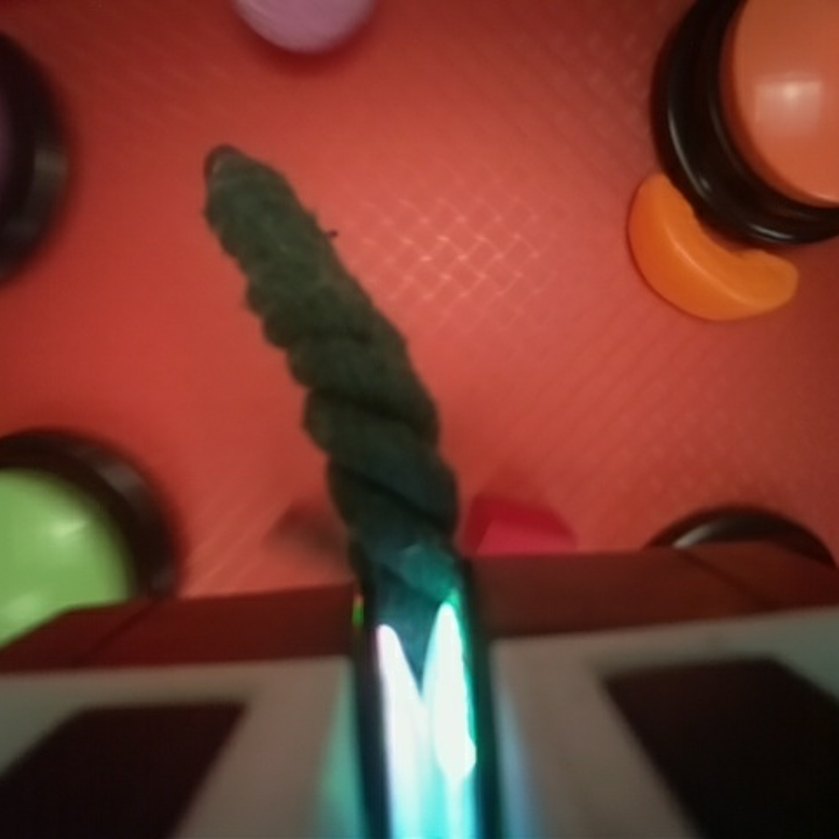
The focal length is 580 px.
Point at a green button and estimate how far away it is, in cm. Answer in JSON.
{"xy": [6, 549], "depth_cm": 16.9}
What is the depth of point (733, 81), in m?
0.151
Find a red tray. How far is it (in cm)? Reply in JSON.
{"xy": [472, 149], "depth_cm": 18.1}
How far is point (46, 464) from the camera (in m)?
0.177
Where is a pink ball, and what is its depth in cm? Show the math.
Pixel: (301, 30)
Edges: (250, 26), (360, 26)
Span in pixels = 360 - 250 = 110 px
True span ≈ 3.1 cm
Distance = focal length × true span / span in pixels = 580 × 3.1 / 110 = 16.3 cm
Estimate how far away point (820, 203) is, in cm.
16.3
